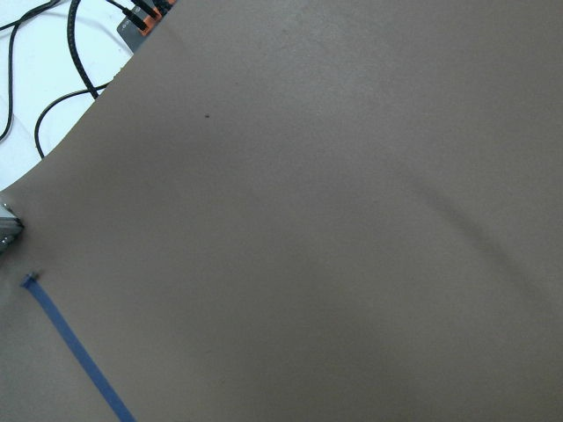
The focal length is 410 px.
**How far is the point at (x=355, y=54) from where the picture was taken (cm)?**
25.6 cm

**If I drew a straight line from the point at (x=408, y=244) to the point at (x=492, y=309), how long would it be (cm)?**
5.6 cm

**The point at (x=54, y=267) or the point at (x=541, y=204): which one is farther away from the camera?**
the point at (x=54, y=267)

**The point at (x=492, y=309) closer than 30 cm to the lens? True or false?**
true

**The point at (x=387, y=388) or the point at (x=127, y=127): which one is nearer the camera?**
the point at (x=387, y=388)

